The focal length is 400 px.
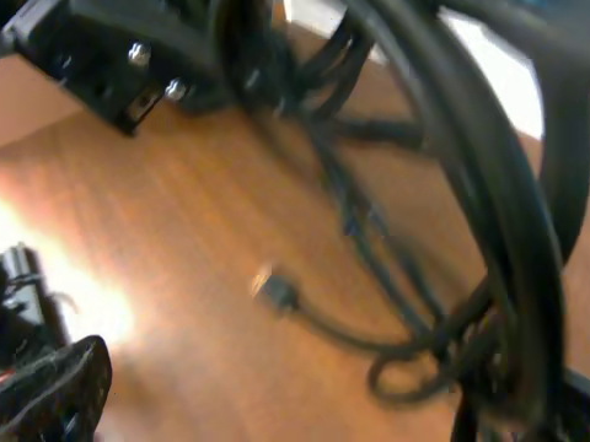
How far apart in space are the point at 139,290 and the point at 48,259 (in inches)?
7.16

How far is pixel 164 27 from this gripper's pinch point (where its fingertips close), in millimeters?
117

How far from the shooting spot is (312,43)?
3.135 ft

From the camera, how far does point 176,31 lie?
13.4cm

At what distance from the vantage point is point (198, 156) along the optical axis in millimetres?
730

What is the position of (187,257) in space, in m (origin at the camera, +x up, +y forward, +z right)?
(-0.052, 0.578, -0.154)

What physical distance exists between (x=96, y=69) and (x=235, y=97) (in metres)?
0.071

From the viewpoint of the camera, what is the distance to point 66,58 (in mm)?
159

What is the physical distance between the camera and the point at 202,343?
48.5 cm

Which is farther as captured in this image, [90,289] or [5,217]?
[5,217]

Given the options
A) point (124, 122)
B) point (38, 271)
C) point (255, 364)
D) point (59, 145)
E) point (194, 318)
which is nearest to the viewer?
point (124, 122)

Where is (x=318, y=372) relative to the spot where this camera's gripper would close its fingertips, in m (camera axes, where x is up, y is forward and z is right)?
(-0.133, 0.344, 0.024)

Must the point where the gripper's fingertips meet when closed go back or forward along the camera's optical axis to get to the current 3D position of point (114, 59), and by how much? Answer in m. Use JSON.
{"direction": "forward", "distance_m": 0.069}

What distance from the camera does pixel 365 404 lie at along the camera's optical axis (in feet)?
1.341

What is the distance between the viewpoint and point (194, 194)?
665 mm

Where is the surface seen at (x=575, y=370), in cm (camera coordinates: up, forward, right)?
(-15.3, 39.6, 28.8)

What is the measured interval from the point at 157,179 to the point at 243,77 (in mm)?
615

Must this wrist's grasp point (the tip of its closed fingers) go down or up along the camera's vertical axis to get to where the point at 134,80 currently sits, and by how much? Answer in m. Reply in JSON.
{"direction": "up", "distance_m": 0.095}

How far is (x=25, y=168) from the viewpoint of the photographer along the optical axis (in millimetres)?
793

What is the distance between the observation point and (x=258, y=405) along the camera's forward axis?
0.426 m

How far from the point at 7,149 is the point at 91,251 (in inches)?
16.74

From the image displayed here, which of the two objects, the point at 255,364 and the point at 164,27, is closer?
the point at 164,27

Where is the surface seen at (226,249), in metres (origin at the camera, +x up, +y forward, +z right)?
(-0.041, 0.575, -0.097)

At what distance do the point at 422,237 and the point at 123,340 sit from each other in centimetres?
40.9

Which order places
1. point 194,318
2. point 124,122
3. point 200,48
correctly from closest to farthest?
point 200,48, point 124,122, point 194,318

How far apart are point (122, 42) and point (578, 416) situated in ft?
0.577

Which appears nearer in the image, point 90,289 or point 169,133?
point 90,289
